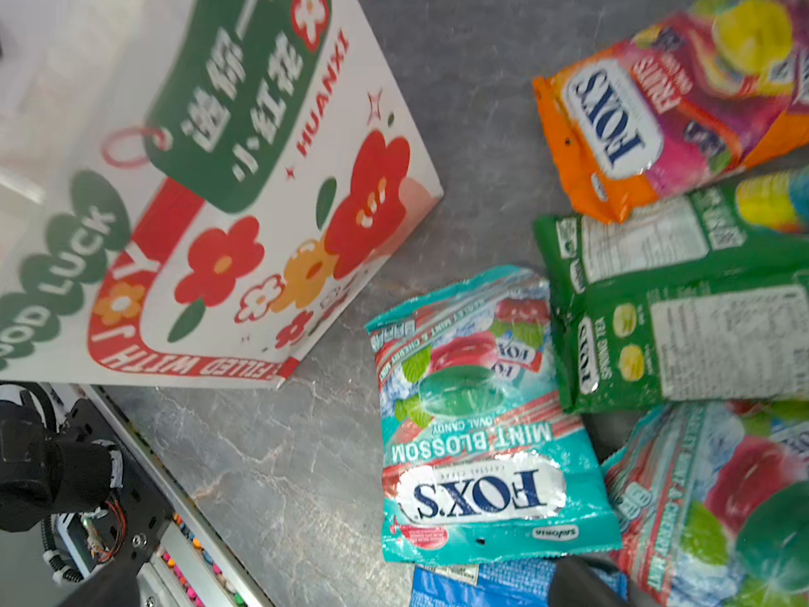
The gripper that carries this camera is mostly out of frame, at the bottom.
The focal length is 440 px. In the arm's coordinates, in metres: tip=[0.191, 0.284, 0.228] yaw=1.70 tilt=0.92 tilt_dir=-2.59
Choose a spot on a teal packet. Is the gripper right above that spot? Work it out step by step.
Teal packet: pixel (492, 474)
Spot straight below the gripper: (492, 530)
Gap right in the image ~ 0.004 m
Gap up in the image ~ 0.030 m
Image right, in the arm's axes = (cos(yaw), sin(yaw)) = (cos(1.70), sin(1.70)) = (-0.129, 0.992)
Image up, in the arm's axes = (-sin(yaw), cos(yaw)) = (-0.992, -0.129)
Move = gap right * image right + gap up * image up = 0.004 * (-0.129, 0.992) + 0.030 * (-0.992, -0.129) = (-0.030, 0.000) m
Target = tip + move = (0.191, 0.284) + (-0.030, 0.000) = (0.161, 0.284) m
Distance to move = sqrt((-0.030)**2 + 0.000**2) = 0.030 m
Lined up (within 0.02 m)? 0.030 >= 0.02, so no
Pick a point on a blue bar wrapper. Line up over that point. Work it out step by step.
Blue bar wrapper: pixel (479, 606)
Spot straight below the gripper: (492, 530)
Gap right in the image ~ -0.013 m
Gap up in the image ~ -0.039 m
Image right, in the arm's axes = (cos(yaw), sin(yaw)) = (cos(1.70), sin(1.70)) = (-0.129, 0.992)
Image up, in the arm's axes = (-sin(yaw), cos(yaw)) = (-0.992, -0.129)
Move = gap right * image right + gap up * image up = -0.013 * (-0.129, 0.992) + (-0.039) * (-0.992, -0.129) = (0.040, -0.008) m
Target = tip + move = (0.191, 0.284) + (0.040, -0.008) = (0.231, 0.276) m
Distance to move = sqrt(0.040**2 + (-0.008)**2) = 0.041 m
Lined up already (within 0.02 m)? 0.041 >= 0.02, so no
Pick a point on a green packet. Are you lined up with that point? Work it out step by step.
Green packet: pixel (746, 292)
Spot straight below the gripper: (492, 530)
Gap right in the image ~ 0.136 m
Gap up in the image ~ 0.104 m
Image right, in the arm's axes = (cos(yaw), sin(yaw)) = (cos(1.70), sin(1.70)) = (-0.129, 0.992)
Image up, in the arm's axes = (-sin(yaw), cos(yaw)) = (-0.992, -0.129)
Move = gap right * image right + gap up * image up = 0.136 * (-0.129, 0.992) + 0.104 * (-0.992, -0.129) = (-0.121, 0.121) m
Target = tip + move = (0.191, 0.284) + (-0.121, 0.121) = (0.070, 0.405) m
Distance to move = sqrt((-0.121)**2 + 0.121**2) = 0.171 m
Lined up (within 0.02 m)? 0.171 >= 0.02, so no
